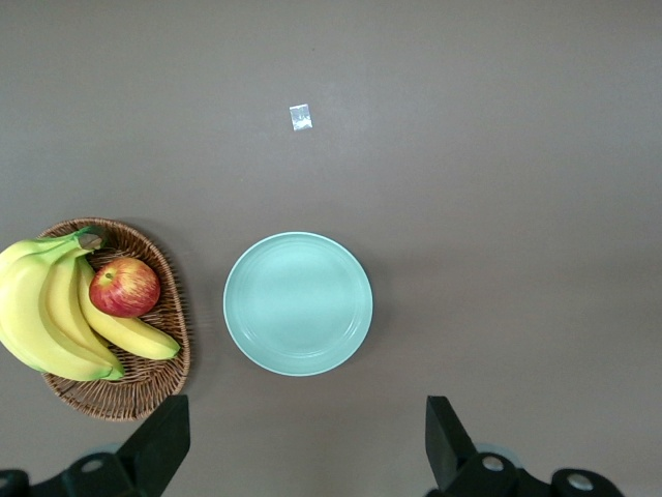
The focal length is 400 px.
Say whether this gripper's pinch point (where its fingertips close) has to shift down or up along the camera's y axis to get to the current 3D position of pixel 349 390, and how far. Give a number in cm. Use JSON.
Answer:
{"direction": "down", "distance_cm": 13.6}

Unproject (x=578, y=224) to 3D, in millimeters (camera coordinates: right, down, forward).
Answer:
(330, -39, 538)

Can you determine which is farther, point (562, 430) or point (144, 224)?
point (562, 430)

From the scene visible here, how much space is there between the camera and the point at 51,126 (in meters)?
0.514

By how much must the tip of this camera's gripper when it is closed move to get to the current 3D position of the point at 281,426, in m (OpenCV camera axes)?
(-0.067, 0.192, 0.422)

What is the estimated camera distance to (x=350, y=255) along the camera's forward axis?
520 millimetres

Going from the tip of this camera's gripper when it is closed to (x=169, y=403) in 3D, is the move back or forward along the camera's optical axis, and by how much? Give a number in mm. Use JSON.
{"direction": "back", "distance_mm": 25}

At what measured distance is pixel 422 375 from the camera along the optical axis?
1.880 ft

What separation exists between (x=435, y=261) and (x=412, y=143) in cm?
16.0

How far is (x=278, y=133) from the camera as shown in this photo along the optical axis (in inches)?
20.31

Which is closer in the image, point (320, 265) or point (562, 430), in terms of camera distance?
point (320, 265)

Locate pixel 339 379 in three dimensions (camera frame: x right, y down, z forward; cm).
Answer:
(0.8, 18.1, 57.4)

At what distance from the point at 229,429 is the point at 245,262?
257mm

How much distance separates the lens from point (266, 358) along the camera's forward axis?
0.550 metres

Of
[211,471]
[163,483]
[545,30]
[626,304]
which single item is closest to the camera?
[163,483]

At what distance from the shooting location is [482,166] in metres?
0.524

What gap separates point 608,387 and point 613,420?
2.11 inches

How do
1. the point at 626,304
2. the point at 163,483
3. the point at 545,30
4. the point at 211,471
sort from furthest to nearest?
the point at 211,471 > the point at 626,304 > the point at 545,30 > the point at 163,483

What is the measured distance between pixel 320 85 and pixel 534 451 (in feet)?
1.989

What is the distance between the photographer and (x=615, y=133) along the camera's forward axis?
1.699 feet

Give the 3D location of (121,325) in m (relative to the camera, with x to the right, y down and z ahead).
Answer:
(-0.268, 0.092, 0.503)

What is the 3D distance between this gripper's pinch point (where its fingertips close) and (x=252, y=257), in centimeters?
38.1

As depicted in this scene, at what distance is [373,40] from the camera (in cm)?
49.7

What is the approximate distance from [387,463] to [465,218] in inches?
14.88

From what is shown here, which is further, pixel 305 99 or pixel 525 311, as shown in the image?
pixel 525 311

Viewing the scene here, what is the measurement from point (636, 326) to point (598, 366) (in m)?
0.076

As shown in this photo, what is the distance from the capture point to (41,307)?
0.449 meters
